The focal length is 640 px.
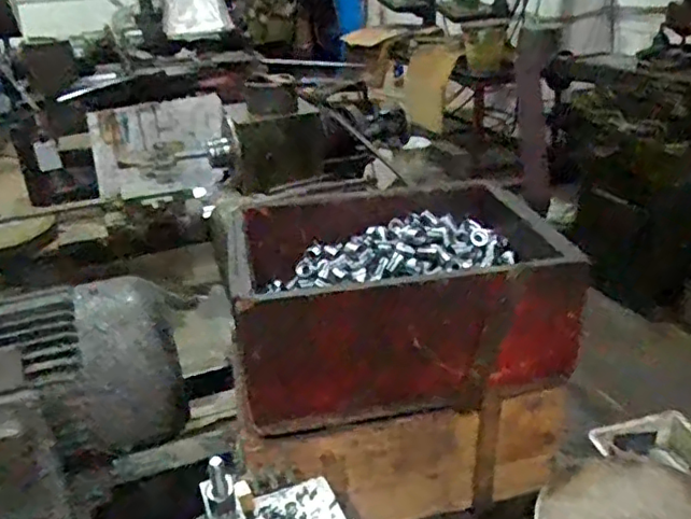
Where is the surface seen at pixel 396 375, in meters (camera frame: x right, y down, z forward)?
(0.051, 0.115, 0.641)

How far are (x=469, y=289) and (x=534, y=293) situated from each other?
2.78 inches

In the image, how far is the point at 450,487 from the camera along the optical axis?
725 mm

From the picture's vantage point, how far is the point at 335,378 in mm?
634

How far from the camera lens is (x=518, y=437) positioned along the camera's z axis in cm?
71.3

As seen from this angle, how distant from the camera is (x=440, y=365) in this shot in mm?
647

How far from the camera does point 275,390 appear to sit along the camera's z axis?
0.628 m

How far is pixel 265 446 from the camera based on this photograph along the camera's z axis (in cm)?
64.6

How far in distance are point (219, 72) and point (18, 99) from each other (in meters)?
0.813

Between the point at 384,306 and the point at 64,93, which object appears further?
the point at 64,93

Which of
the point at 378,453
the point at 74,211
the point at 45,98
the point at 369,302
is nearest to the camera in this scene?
the point at 369,302

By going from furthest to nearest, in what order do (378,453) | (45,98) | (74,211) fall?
(45,98)
(74,211)
(378,453)

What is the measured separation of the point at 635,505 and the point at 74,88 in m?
2.636

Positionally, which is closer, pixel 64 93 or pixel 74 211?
pixel 74 211

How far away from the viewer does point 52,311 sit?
2.162 feet

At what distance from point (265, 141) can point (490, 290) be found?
792 mm

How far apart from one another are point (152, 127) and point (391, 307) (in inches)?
96.46

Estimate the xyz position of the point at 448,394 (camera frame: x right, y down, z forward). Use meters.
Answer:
(0.107, 0.140, 0.667)

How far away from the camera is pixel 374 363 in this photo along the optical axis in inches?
24.81

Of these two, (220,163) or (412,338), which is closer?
(412,338)

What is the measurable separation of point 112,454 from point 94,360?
113 millimetres

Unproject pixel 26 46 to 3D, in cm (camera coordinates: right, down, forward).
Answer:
(-125.0, -83.3, 252.1)

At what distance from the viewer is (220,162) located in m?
1.355
